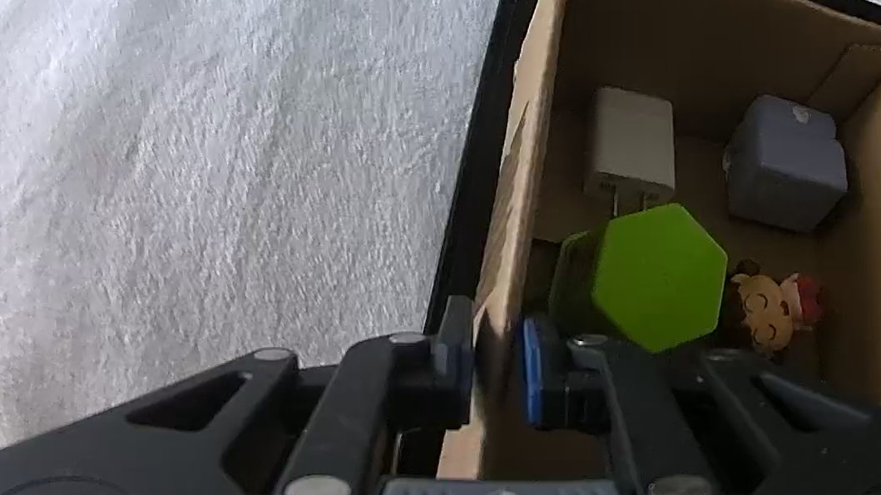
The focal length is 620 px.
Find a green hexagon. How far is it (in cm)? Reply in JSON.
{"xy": [642, 278], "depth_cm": 19.1}
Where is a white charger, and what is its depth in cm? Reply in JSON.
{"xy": [629, 169], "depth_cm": 24.4}
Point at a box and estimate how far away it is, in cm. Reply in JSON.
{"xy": [689, 34], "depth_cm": 23.4}
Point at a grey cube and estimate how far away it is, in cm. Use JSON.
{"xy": [786, 173], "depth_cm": 22.6}
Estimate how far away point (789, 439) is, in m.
0.07
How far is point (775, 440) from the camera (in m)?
0.07
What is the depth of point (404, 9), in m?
0.33
